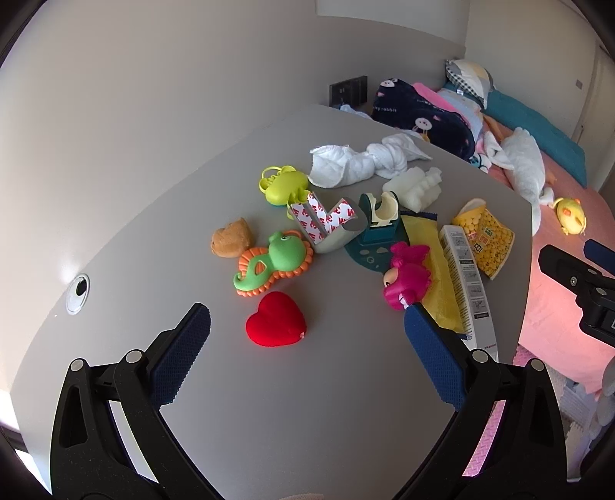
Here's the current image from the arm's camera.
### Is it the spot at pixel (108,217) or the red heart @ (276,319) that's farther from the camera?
Looks like the spot at pixel (108,217).

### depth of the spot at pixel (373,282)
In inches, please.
Its depth is about 8.6 in.

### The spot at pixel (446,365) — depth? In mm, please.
It's roughly 66 mm from the lens.

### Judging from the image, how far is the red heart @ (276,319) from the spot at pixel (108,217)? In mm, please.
roughly 288 mm

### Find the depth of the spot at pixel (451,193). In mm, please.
About 290 mm from the camera.

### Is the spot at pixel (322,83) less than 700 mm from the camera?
Yes.

